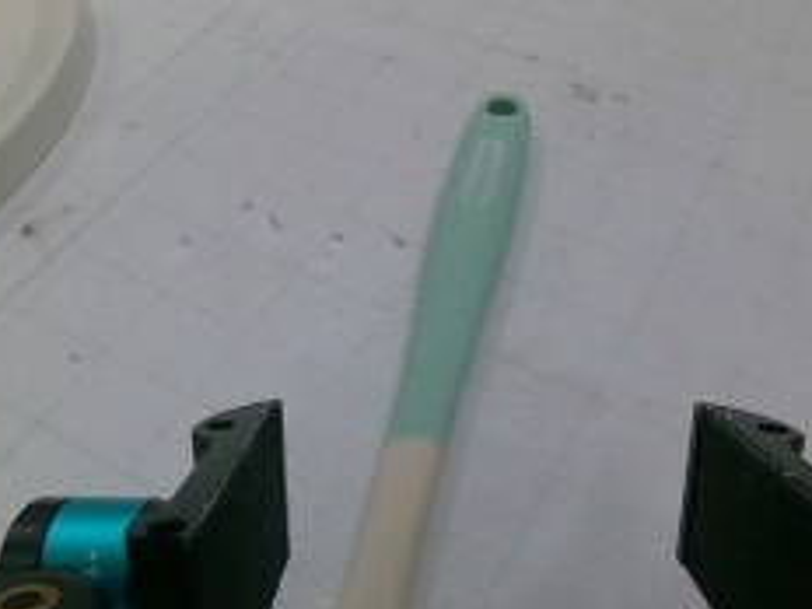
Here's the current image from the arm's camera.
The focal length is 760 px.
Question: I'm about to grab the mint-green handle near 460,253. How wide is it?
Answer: 1.7 cm

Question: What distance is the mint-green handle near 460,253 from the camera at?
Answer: 17.1 cm

